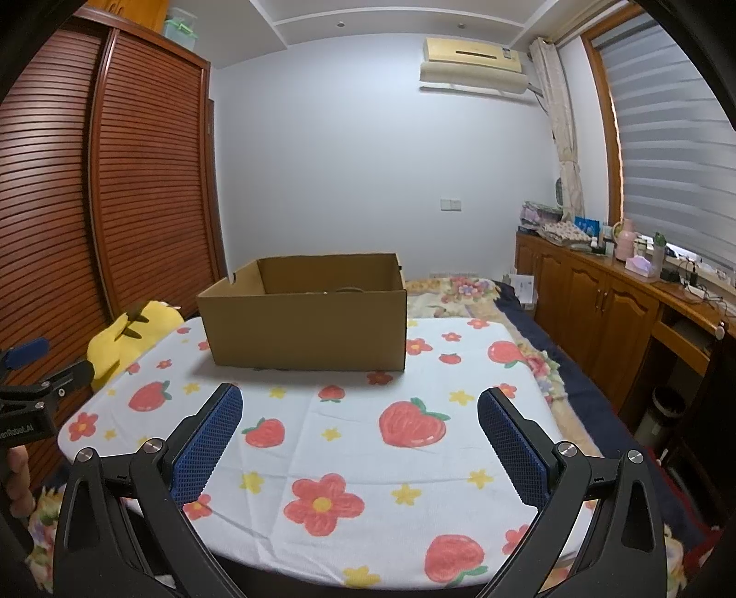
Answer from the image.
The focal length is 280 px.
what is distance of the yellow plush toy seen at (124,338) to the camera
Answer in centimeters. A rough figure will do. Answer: Roughly 63 cm from the viewpoint.
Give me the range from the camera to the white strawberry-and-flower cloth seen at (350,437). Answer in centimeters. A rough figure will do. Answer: The white strawberry-and-flower cloth seen at (350,437) sits about 28 cm away.
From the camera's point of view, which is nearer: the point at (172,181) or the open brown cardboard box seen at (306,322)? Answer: It looks like the open brown cardboard box seen at (306,322) is nearer.
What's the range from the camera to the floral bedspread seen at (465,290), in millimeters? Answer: Somewhere near 1416 mm.
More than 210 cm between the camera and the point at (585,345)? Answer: no
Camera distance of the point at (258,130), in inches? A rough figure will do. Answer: 75 in.
